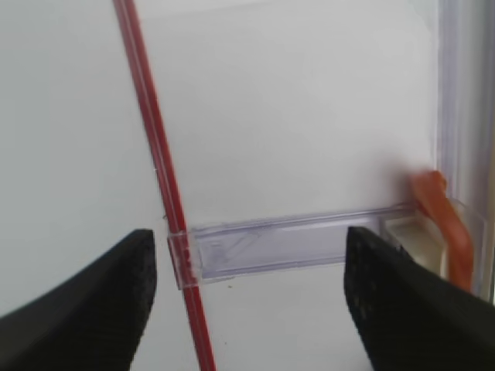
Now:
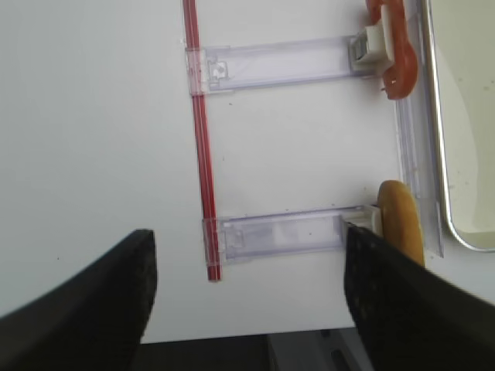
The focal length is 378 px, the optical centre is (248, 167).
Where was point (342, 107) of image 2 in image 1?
hidden
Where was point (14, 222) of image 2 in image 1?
out of view
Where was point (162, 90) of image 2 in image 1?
hidden
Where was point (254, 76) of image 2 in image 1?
[257, 257]
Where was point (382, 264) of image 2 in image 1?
on the gripper
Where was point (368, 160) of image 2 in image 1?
hidden
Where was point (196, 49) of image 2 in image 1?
[181, 231]
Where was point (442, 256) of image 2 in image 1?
out of view
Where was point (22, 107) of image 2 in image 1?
out of view
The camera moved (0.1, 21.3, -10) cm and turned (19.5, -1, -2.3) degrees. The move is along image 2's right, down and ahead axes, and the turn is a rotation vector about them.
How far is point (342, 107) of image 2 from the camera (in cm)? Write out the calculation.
In image 1: hidden, so can't triangulate
Estimated depth ~ 31.2 cm
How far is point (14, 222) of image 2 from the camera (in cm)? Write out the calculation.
In image 1: out of view, so can't triangulate
Estimated depth ~ 31.7 cm
